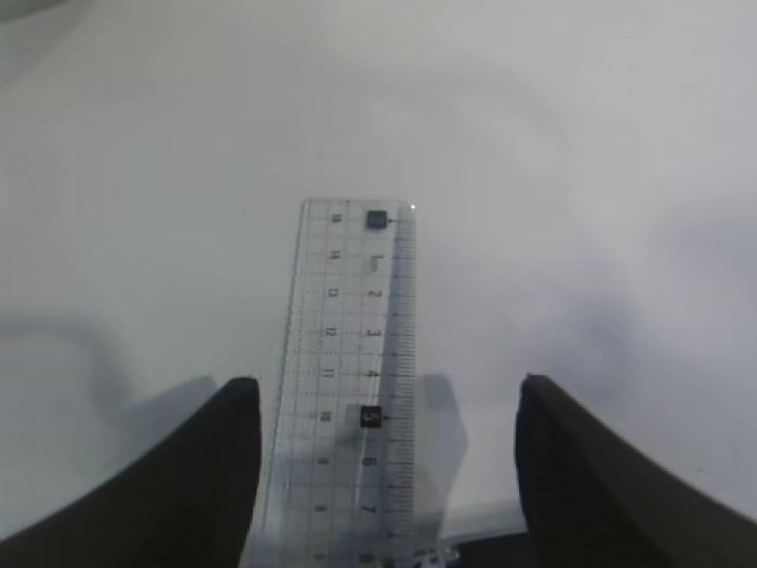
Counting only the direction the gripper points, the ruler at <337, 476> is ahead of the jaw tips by 0.4in.
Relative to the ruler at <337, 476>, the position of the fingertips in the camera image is higher.
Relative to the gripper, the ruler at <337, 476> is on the left.
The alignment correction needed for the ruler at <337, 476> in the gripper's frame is 0.5in left and 0.9in down.
